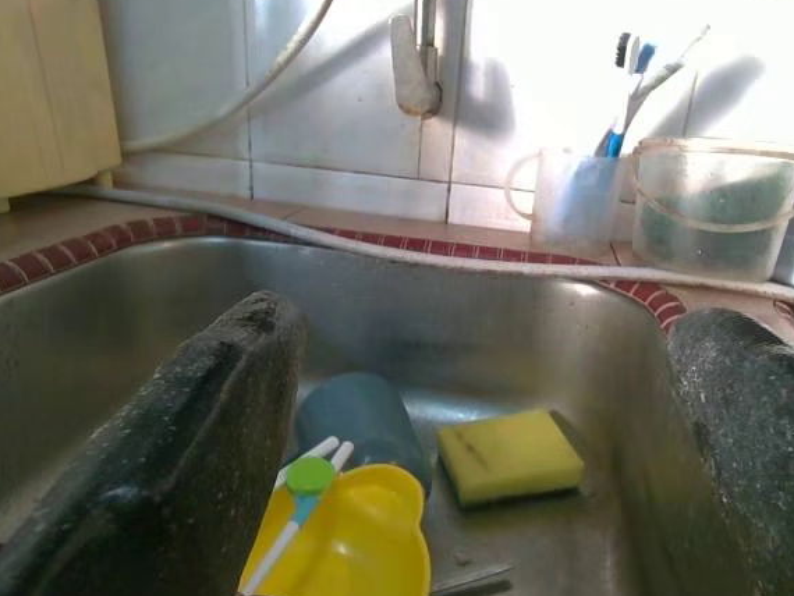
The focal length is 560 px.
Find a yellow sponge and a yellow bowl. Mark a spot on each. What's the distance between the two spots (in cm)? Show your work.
Yellow sponge: pixel (518, 454), depth ≈ 41.3 cm
Yellow bowl: pixel (357, 560), depth ≈ 28.5 cm
Offset in the image plane ≈ 10.1 cm
Depth offset = 41.3 − 28.5 = 12.8 cm
Distance = √(offset in the image plane² + depth offset²) = √(10.1² + 12.8²) = 16.3 cm
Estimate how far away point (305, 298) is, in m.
0.46
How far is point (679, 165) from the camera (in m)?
0.37
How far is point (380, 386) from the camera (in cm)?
39.9
